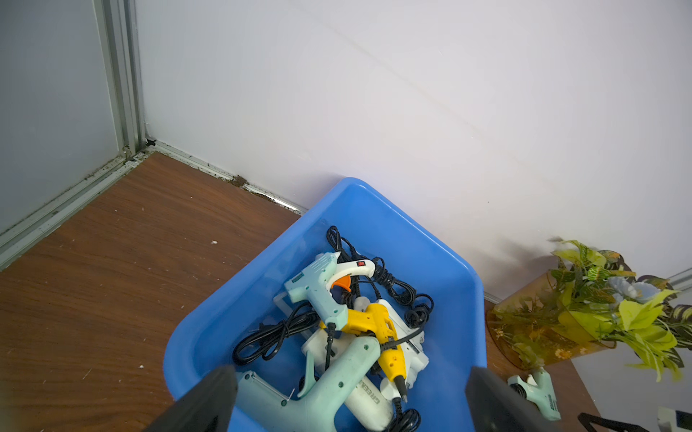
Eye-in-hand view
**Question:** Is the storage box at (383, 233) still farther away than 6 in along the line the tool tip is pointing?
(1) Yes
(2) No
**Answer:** 1

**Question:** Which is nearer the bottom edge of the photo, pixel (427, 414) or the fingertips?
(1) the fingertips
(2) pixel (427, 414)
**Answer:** 2

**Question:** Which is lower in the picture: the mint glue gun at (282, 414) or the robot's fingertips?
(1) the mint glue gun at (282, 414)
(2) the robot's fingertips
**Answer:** 1

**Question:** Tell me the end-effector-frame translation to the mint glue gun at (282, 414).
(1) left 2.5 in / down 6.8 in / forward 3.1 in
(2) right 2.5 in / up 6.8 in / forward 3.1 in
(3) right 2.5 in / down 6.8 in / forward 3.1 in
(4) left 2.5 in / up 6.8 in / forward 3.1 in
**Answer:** 1

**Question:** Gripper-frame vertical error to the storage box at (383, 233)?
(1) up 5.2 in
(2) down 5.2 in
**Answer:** 2

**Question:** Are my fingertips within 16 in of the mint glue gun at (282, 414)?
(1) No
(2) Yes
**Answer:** 2

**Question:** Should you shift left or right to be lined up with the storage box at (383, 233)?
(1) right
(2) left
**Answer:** 1

